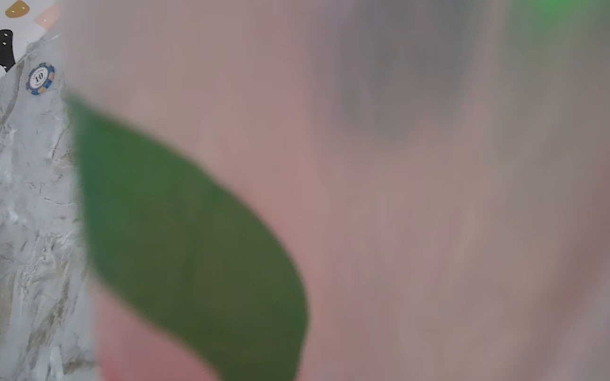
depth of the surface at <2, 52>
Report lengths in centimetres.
42.9 cm
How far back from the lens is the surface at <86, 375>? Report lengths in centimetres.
26.0 cm
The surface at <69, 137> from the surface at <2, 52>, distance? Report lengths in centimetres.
20.0 cm
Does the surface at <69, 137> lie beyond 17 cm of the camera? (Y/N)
Y
